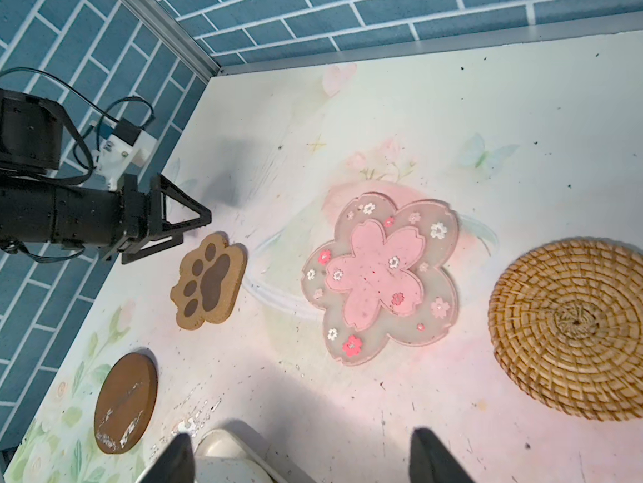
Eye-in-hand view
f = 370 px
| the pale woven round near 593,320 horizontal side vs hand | Right |
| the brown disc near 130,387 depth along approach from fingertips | 0.273 metres |
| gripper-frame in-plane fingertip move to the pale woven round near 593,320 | Right 0.192 metres, then down 0.067 metres |
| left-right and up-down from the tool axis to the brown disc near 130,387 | Left 0.206 metres, then down 0.284 metres |
